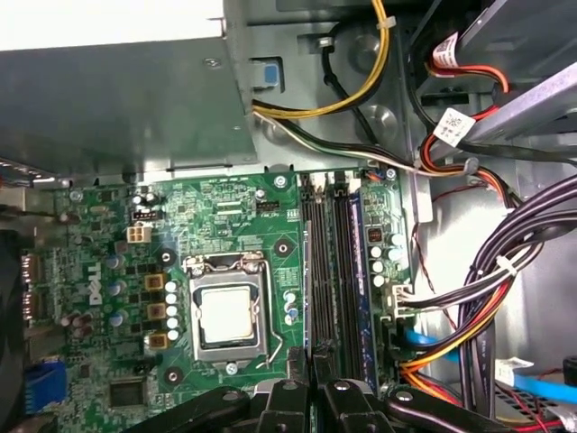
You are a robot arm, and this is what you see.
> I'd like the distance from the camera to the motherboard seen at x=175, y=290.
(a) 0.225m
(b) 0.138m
(a) 0.225m
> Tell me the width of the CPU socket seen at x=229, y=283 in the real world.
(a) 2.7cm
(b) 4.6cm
(b) 4.6cm
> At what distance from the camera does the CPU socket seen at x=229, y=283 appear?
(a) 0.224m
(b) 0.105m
(a) 0.224m
